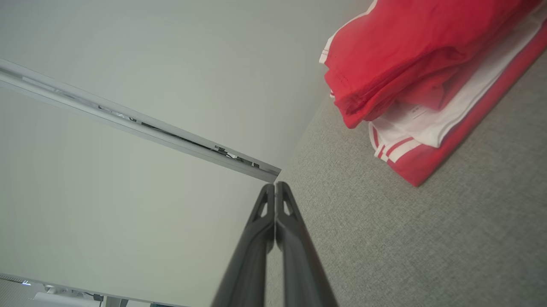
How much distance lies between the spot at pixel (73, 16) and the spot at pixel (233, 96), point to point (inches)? 17.5 in.
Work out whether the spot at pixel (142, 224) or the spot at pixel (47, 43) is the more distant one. The spot at pixel (142, 224).
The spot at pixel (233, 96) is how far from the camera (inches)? 25.5 in.
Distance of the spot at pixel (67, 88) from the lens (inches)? 22.8 in.
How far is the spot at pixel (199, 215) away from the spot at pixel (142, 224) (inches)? 8.8 in.
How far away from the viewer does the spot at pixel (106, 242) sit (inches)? 33.0 in.
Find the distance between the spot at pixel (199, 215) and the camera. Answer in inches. 32.7 in.
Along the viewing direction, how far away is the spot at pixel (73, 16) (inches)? 19.7 in.
